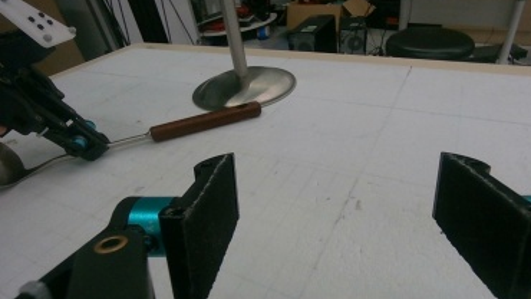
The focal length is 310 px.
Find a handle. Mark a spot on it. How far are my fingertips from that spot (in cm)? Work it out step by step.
Where the fingertips would meet: at (329, 180), depth ≈ 11.2 cm
Handle: at (204, 122), depth ≈ 35.8 cm
Forward = object depth - fingertip depth = 35.8 - 11.2 = 24.6 cm
Right of the fingertips ≈ -12.3 cm
Down from the fingertips ≈ -5.1 cm
Distance = √(forward² + right² + down²) = √(24.6² + (-12.3)² + (-5.1)²) = 28.0 cm
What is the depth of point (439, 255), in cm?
20.5
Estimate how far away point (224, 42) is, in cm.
297.3
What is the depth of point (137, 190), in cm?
28.6
